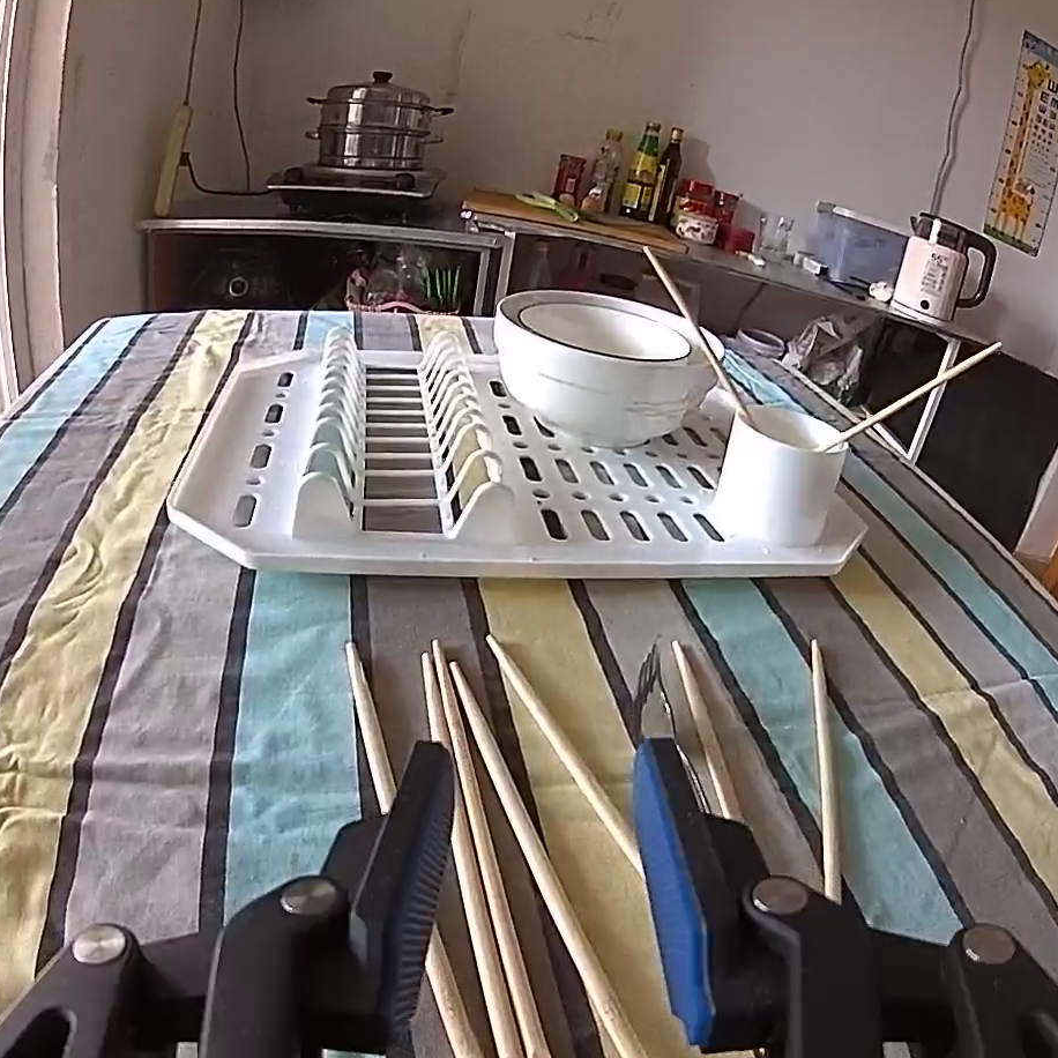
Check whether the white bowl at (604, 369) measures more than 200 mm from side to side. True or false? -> False.
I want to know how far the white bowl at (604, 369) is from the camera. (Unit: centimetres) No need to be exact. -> I'd say 40 cm.
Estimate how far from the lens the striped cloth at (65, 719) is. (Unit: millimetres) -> Maybe 217 mm.
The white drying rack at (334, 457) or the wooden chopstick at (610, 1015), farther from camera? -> The white drying rack.
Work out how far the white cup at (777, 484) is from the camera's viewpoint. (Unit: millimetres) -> It's roughly 364 mm from the lens.
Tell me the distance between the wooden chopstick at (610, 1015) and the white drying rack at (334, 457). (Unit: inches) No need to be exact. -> Around 11 in, point to point.
